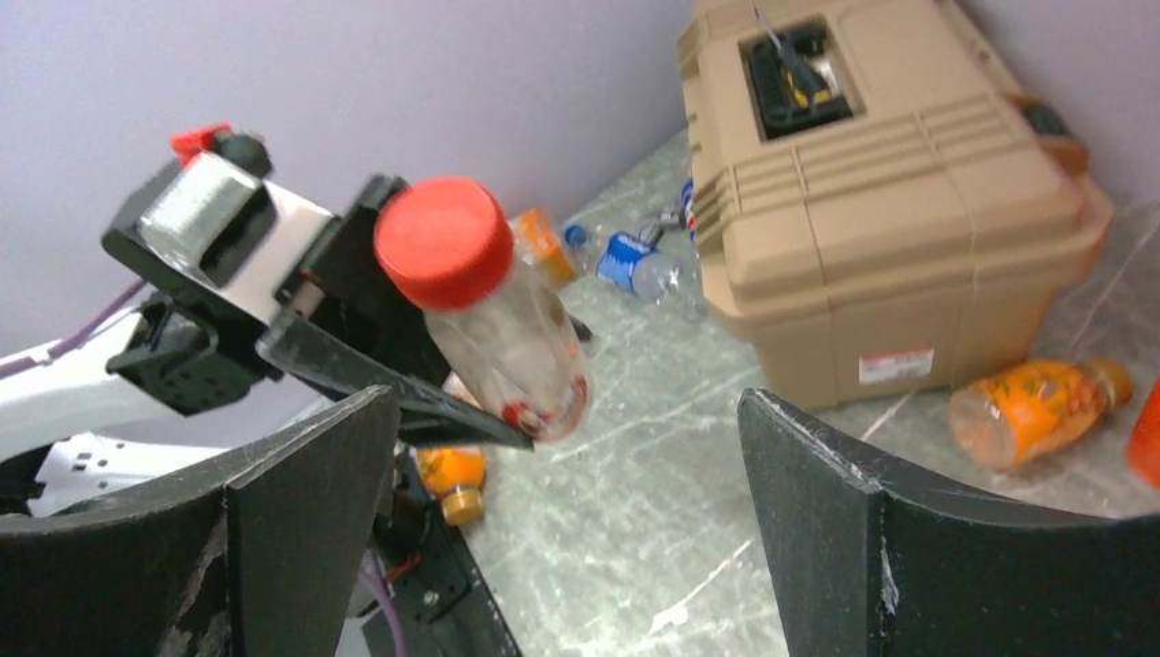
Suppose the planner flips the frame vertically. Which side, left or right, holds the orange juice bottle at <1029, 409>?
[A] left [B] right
B
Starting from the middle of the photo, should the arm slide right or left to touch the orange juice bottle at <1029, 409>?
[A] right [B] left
A
